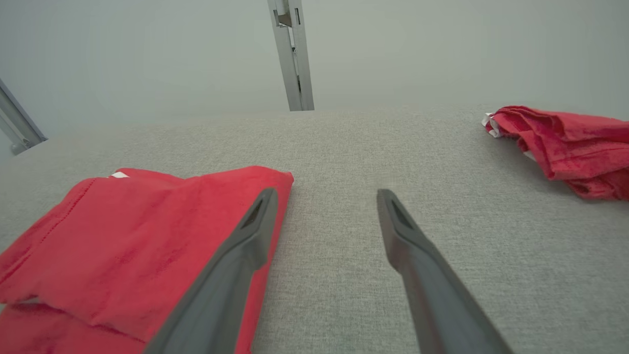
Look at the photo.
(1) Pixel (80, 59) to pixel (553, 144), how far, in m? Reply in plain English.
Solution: The straight-line distance between pixel (80, 59) and pixel (553, 144) is 1.097 m.
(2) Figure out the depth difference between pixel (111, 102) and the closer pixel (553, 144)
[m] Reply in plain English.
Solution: Measured from the camera, pixel (111, 102) sits behind pixel (553, 144) by 0.602 m.
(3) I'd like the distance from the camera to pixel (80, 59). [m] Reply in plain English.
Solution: By my estimate, pixel (80, 59) is 0.731 m from the camera.
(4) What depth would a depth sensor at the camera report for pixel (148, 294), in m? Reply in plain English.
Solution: The camera sees pixel (148, 294) at a depth of 0.155 m.
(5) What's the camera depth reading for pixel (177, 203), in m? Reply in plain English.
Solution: Pixel (177, 203) lies at roughly 0.199 m from the camera.
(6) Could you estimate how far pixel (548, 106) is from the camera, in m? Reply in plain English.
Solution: The camera depth at pixel (548, 106) is 0.373 m.
